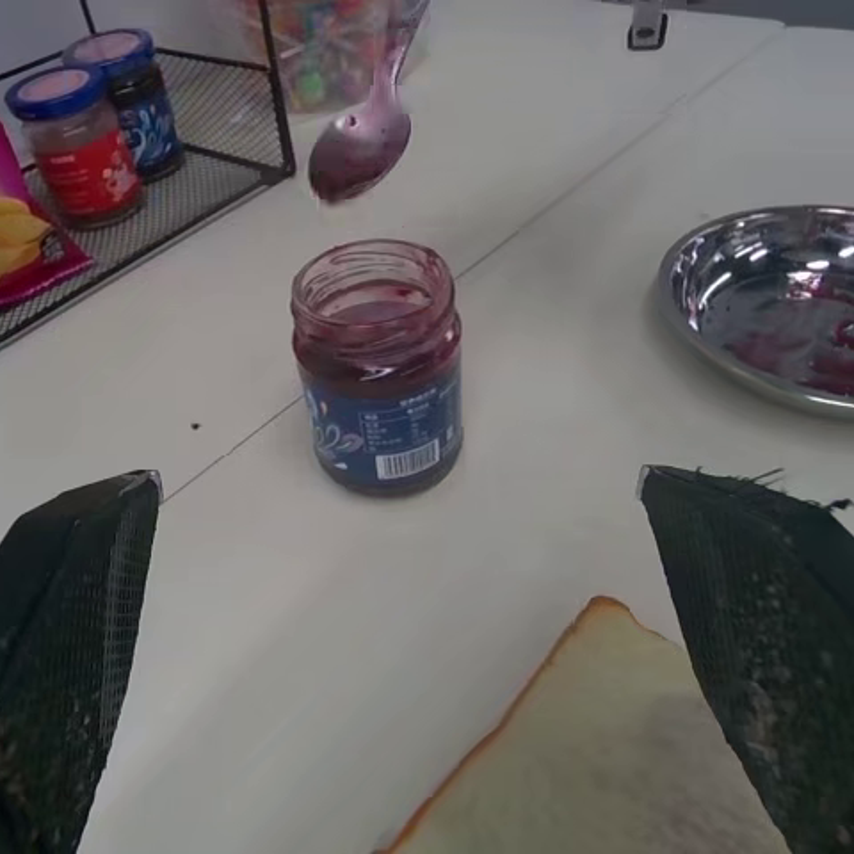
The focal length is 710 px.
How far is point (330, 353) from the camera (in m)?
0.219
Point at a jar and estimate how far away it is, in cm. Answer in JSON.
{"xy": [374, 301], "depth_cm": 22.5}
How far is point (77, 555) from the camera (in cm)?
7.2
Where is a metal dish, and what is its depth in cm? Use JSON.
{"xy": [794, 298], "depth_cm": 30.9}
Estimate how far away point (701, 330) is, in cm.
30.2
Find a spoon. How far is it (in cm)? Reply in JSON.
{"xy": [363, 143], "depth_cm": 20.6}
